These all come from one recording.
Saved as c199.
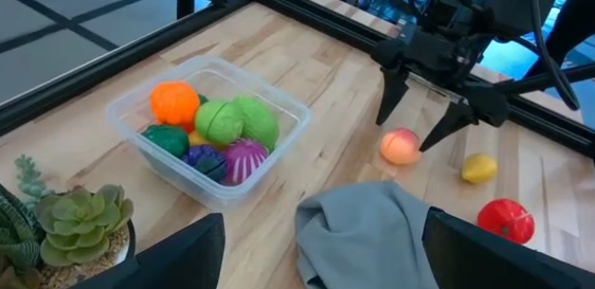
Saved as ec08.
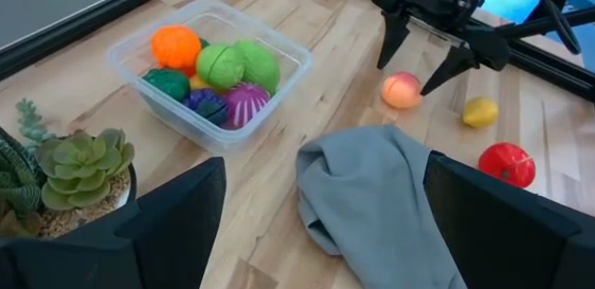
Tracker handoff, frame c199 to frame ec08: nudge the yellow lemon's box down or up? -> Up.
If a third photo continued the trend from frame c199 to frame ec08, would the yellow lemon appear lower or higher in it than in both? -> Higher.
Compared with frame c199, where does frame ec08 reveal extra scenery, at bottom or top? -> Bottom.
